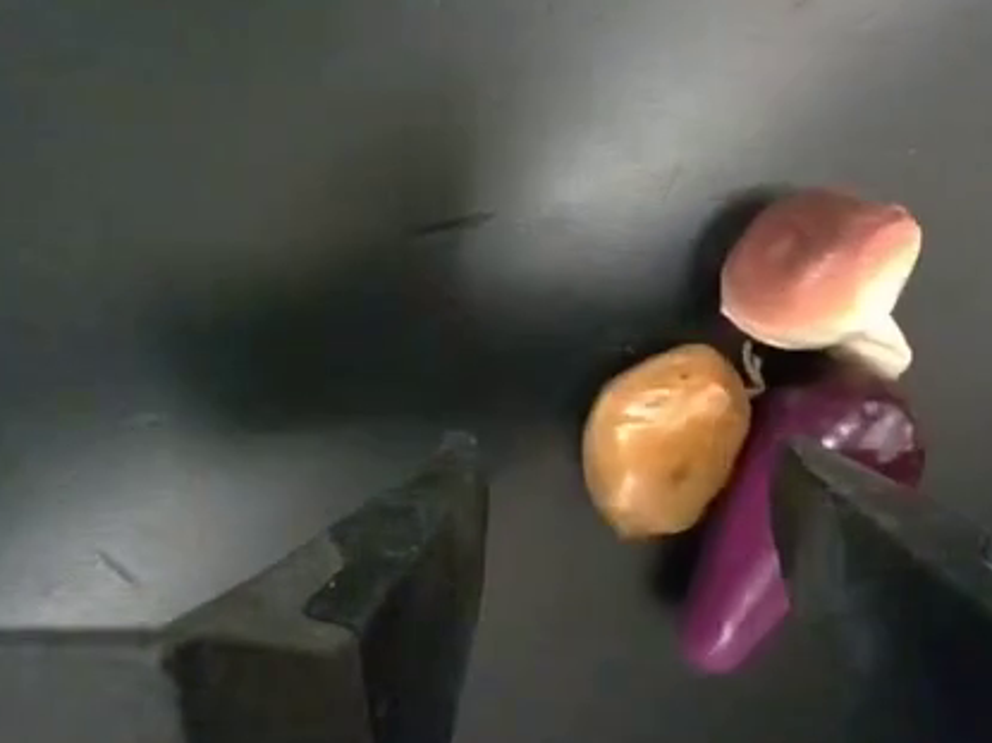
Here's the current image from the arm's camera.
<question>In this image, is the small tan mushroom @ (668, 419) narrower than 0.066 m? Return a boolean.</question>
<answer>true</answer>
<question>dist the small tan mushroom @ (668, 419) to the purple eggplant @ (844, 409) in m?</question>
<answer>about 0.027 m</answer>
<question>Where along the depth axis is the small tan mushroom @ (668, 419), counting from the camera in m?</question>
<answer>about 0.117 m</answer>
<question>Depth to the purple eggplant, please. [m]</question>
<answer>about 0.117 m</answer>
